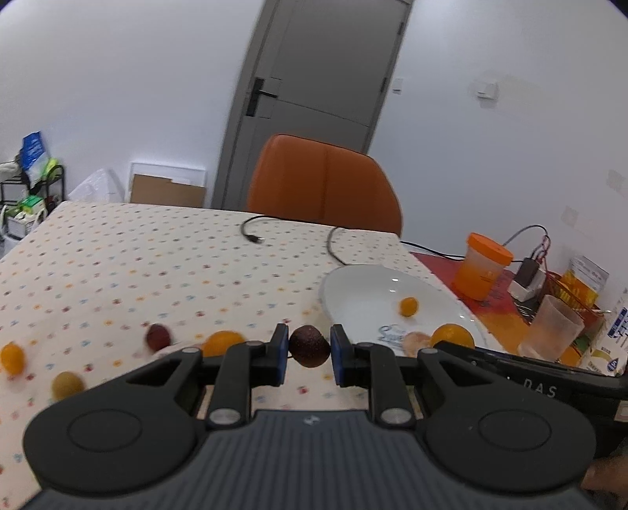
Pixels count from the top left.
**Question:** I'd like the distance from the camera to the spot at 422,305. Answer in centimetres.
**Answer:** 38

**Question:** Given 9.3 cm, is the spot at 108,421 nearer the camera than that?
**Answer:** yes

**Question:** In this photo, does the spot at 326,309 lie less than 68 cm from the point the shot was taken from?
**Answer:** yes

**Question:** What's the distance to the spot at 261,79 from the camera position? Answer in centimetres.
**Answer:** 138

